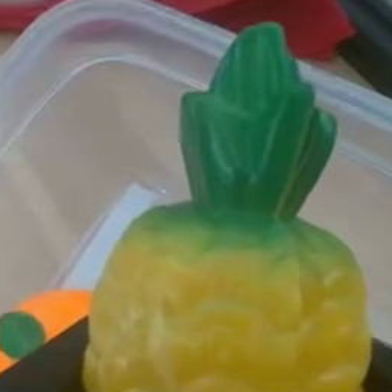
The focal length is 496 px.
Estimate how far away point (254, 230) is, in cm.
7.6
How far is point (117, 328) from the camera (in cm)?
7.5
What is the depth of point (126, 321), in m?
0.074
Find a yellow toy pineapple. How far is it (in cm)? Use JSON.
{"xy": [227, 377], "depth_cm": 6.9}
